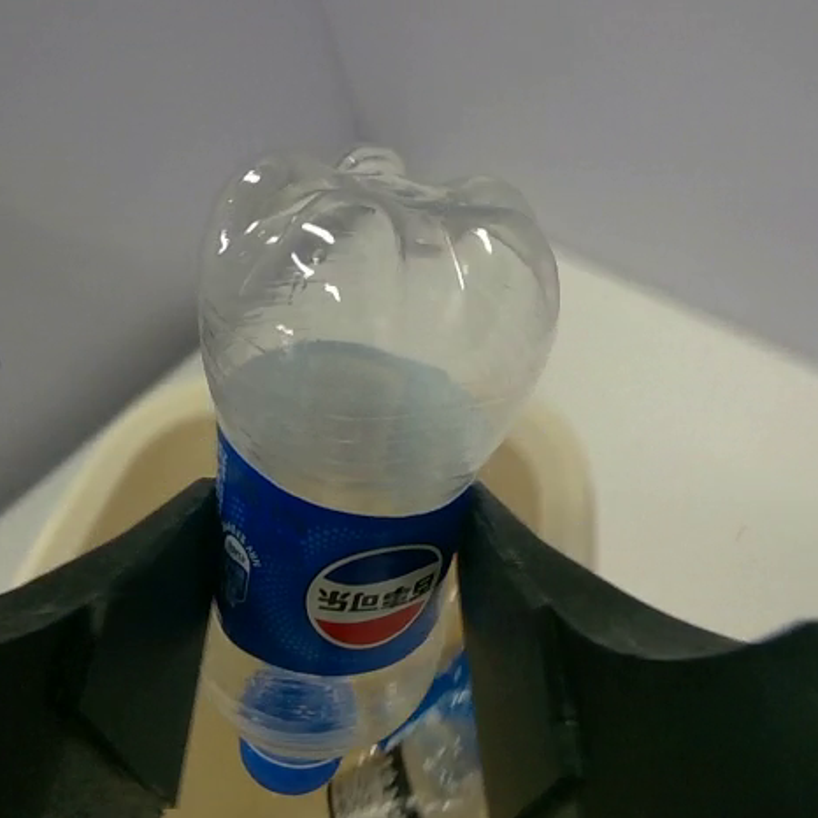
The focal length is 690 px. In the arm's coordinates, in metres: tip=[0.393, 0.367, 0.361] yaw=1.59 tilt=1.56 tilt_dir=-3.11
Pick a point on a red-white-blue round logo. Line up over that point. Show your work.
Red-white-blue round logo: at (371, 595)
Going straight down, the gripper lands at: (337, 495)
Error right in the picture ≈ 0.009 m
Error up in the picture ≈ -0.026 m
Picture right, in the arm's axes = (cos(yaw), sin(yaw)) = (cos(1.59), sin(1.59)) = (-0.019, 1.000)
Picture up, in the arm's axes = (-sin(yaw), cos(yaw)) = (-1.000, -0.019)
Move = error right * picture right + error up * picture up = 0.009 * (-0.019, 1.000) + (-0.026) * (-1.000, -0.019) = (0.026, 0.009) m
New position = tip + move = (0.393, 0.367) + (0.026, 0.009) = (0.419, 0.376) m
Length of the move = sqrt(0.026^2 + 0.009^2) = 0.028 m
Lined up before moving (within 0.02 m)? 0.028 >= 0.02, so no
